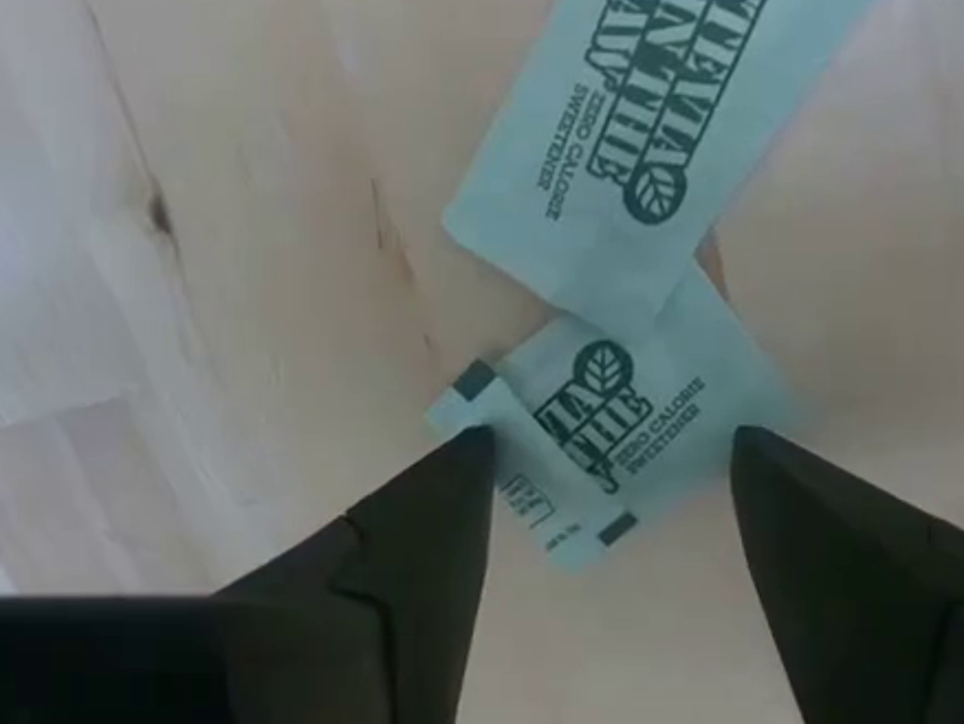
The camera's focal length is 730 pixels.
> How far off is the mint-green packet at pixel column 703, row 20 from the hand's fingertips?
Something like 6.1 centimeters.
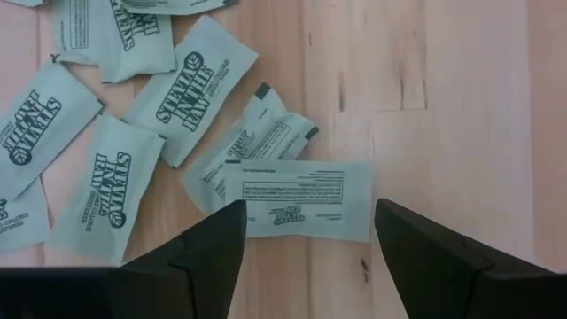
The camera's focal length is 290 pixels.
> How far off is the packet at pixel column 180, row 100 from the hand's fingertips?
Something like 7.4 centimeters.
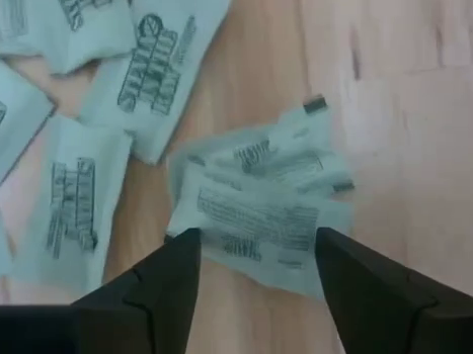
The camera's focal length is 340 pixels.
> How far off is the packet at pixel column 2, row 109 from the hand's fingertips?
Something like 10.5 centimeters.
